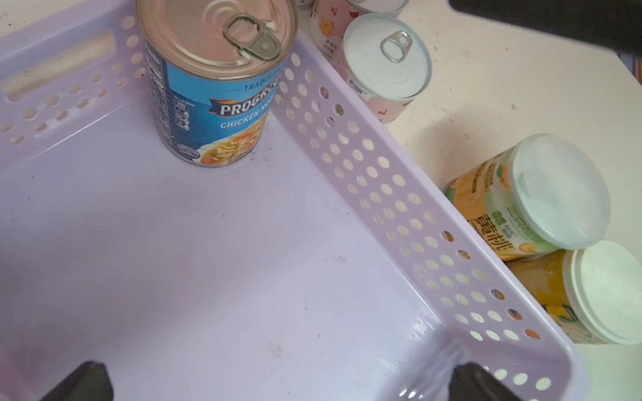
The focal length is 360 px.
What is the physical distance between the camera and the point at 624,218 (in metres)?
0.402

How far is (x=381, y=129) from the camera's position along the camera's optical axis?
0.228m

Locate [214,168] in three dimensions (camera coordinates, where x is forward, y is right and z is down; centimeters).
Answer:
(26.6, -8.2, -2.4)

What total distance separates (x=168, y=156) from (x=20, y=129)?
0.303 ft

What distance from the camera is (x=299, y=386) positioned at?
24.5cm

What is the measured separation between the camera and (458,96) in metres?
0.377

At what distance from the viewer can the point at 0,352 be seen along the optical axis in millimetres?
191

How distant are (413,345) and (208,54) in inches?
9.25

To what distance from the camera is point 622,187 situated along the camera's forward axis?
0.416 m

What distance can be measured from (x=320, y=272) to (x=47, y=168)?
0.204 m

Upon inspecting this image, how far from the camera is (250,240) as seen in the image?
0.261 metres

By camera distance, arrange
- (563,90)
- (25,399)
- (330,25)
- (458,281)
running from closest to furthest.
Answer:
(25,399)
(458,281)
(330,25)
(563,90)

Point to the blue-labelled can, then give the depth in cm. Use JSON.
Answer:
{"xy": [213, 53], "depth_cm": 17.4}

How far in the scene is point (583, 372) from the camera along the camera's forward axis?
0.226m

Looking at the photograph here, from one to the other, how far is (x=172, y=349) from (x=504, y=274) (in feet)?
0.677

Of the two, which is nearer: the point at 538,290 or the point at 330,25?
the point at 538,290

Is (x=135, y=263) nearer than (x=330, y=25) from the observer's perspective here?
Yes

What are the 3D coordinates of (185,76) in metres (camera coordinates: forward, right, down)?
(0.170, -0.068, -0.058)
